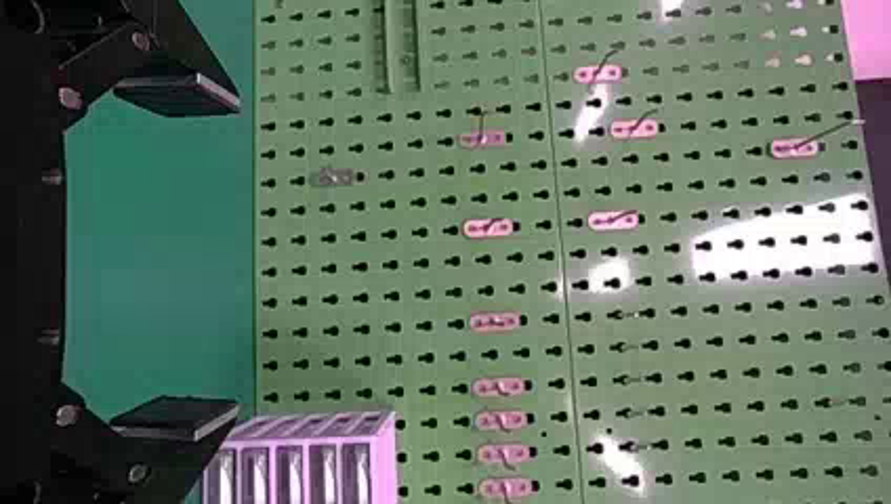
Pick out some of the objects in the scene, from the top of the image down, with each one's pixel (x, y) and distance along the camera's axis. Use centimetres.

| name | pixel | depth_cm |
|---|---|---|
| pink pegboard hook | [599, 74] | 74.9 |
| pink pegboard hook | [633, 129] | 73.1 |
| pink pegboard hook | [480, 139] | 73.6 |
| pink pegboard hook | [782, 148] | 72.2 |
| pink pegboard hook | [620, 219] | 72.0 |
| pink pegboard hook | [475, 227] | 72.7 |
| green pegboard | [566, 244] | 72.0 |
| pink pegboard hook | [480, 322] | 71.3 |
| pink pegboard hook | [484, 387] | 70.1 |
| pink pegboard hook | [486, 421] | 69.5 |
| pink pegboard hook | [509, 454] | 68.6 |

